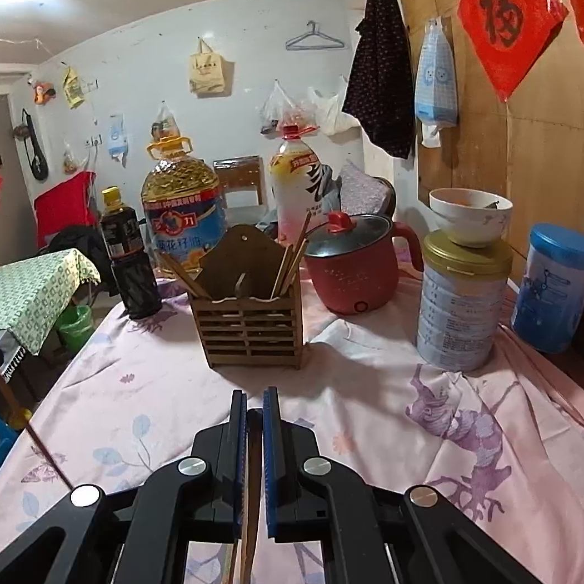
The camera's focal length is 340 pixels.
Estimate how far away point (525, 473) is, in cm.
24.5
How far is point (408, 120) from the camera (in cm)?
108.8
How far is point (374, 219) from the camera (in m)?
0.558
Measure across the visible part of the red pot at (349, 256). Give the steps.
Actual size ≈ 16.6 cm
Opposite edges: (327, 223), (393, 294)
Apparent size = √((393 - 327)² + (294 - 223)²) = 97 px
